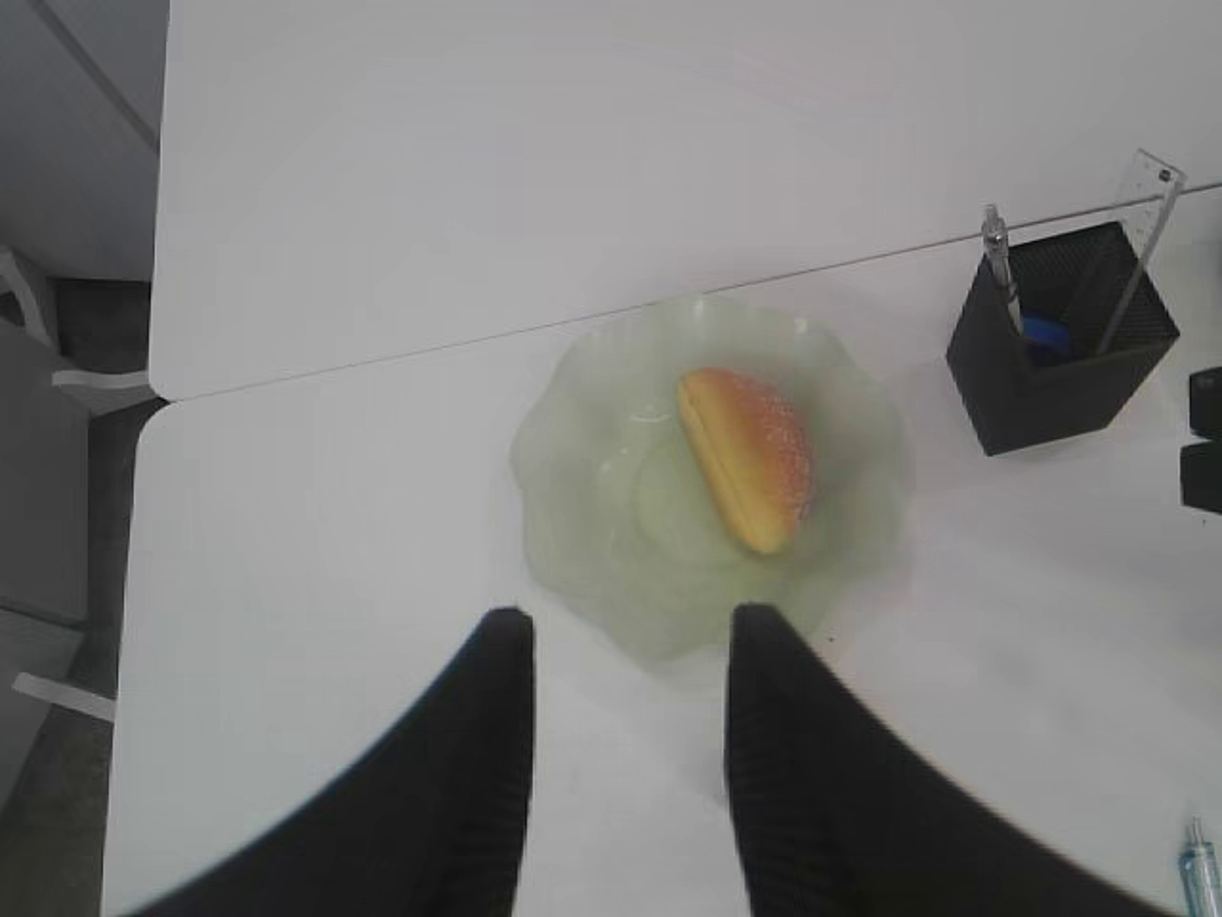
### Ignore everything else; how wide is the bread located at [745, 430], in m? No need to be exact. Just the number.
0.06

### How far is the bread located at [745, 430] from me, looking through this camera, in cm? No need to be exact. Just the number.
52

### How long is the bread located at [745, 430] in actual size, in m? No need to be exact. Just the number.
0.11

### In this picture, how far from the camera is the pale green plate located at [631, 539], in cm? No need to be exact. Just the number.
56

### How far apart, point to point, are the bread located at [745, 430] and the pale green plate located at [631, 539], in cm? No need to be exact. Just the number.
10

